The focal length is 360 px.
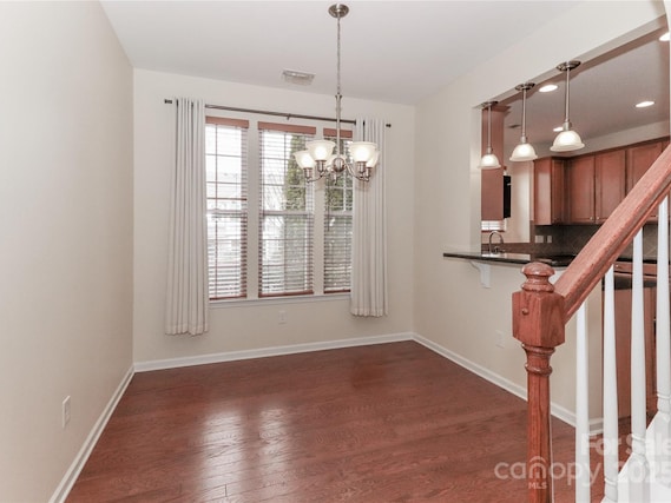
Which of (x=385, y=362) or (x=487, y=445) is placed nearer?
(x=487, y=445)

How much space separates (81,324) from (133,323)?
1.37m

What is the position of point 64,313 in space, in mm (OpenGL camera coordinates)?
(-1392, -321, -1810)

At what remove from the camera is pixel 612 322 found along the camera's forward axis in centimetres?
99

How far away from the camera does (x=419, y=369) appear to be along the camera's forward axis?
137 inches

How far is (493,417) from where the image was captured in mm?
2596

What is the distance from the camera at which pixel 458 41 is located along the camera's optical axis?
2.93m

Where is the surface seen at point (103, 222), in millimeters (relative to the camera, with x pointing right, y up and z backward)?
(-1597, 202, -2432)

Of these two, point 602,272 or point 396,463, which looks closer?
point 602,272

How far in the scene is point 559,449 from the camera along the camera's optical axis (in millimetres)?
2235

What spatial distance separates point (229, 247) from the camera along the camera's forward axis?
11.9ft

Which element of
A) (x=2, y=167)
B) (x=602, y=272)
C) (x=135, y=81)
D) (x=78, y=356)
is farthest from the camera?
(x=135, y=81)

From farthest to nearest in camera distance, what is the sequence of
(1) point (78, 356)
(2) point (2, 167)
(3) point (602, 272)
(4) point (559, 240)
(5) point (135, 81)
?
(4) point (559, 240) > (5) point (135, 81) > (1) point (78, 356) > (2) point (2, 167) > (3) point (602, 272)

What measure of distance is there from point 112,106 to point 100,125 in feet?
1.17

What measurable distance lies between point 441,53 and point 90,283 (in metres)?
3.20

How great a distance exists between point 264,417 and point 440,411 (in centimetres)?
128

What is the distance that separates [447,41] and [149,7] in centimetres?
223

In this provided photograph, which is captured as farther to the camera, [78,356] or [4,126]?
[78,356]

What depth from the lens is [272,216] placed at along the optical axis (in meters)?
3.78

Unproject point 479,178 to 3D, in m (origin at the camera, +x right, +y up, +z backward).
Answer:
(1.38, 0.70, -3.51)

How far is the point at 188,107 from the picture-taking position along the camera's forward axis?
3345 mm

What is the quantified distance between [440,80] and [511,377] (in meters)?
2.87

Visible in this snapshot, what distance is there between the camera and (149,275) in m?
3.37
